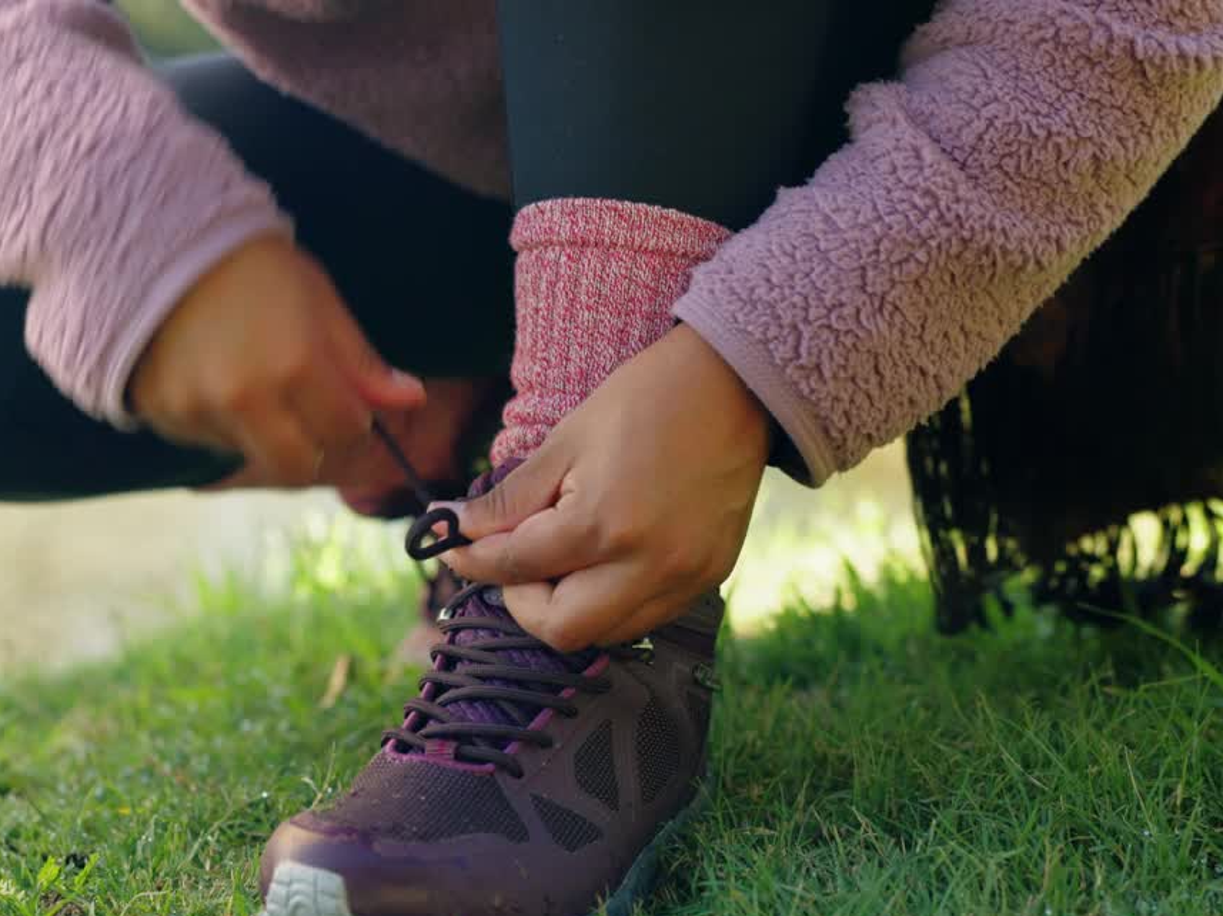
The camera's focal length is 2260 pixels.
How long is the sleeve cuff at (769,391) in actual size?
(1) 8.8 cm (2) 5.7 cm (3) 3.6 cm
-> (1)
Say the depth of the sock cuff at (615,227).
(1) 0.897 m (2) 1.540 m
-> (1)
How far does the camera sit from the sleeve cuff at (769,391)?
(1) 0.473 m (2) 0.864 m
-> (2)
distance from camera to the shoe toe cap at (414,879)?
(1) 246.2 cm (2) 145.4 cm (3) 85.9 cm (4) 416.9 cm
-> (3)
